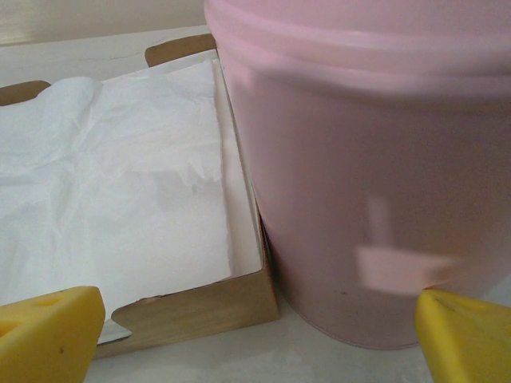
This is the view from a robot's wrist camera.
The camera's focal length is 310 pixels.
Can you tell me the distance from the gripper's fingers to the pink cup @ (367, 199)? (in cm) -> 4.8 cm
